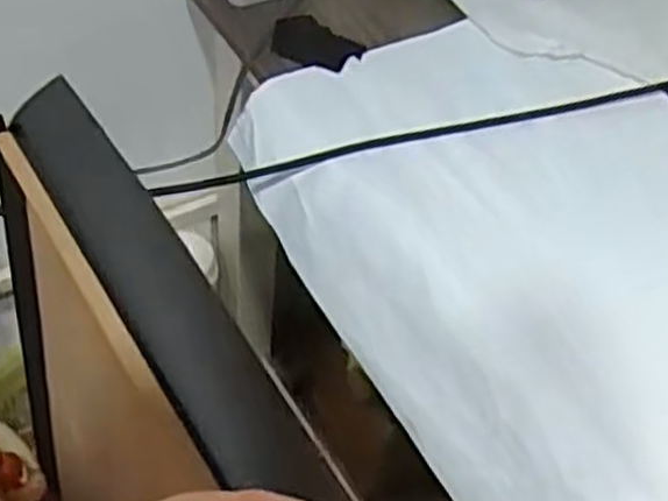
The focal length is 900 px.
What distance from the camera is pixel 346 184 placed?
2.107 ft

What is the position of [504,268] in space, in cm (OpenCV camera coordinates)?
(11.5, 1.1, 60.7)

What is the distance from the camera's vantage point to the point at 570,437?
540 millimetres

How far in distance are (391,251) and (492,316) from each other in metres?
0.082

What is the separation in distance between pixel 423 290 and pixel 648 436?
16.3cm

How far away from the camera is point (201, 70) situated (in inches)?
33.00

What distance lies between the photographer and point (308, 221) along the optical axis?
24.87 inches

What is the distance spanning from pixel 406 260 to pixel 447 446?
13.0cm

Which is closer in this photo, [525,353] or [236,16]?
[525,353]

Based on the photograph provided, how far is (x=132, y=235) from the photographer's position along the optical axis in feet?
0.728

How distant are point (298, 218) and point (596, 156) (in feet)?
0.757

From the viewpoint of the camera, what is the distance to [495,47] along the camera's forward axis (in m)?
0.729

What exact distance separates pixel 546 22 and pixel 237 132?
1.005ft

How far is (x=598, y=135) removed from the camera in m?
0.685

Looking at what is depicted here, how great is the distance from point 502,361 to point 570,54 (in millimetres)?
301

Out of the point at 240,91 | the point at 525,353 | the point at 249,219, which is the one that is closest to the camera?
the point at 525,353

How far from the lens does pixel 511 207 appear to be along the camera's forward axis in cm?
64.0

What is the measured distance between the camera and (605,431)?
549mm

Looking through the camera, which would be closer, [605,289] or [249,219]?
[605,289]

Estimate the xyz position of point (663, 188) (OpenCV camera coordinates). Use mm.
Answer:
(243, -46, 660)

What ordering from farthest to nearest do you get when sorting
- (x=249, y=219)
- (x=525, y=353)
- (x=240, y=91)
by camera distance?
1. (x=249, y=219)
2. (x=240, y=91)
3. (x=525, y=353)

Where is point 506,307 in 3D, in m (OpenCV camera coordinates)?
(0.113, 0.036, 0.593)
